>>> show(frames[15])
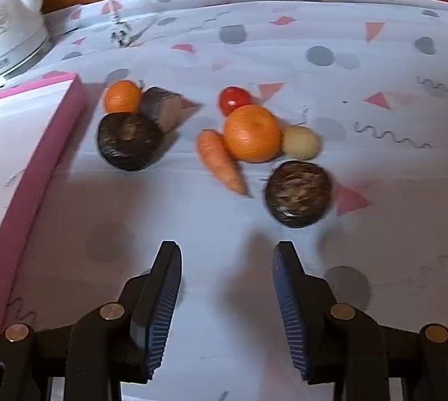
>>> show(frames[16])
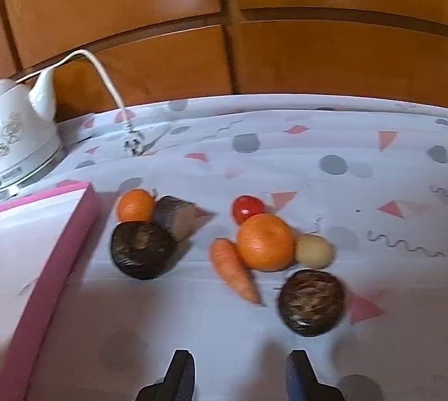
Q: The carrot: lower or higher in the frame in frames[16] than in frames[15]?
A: lower
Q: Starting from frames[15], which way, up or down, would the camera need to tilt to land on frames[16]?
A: up
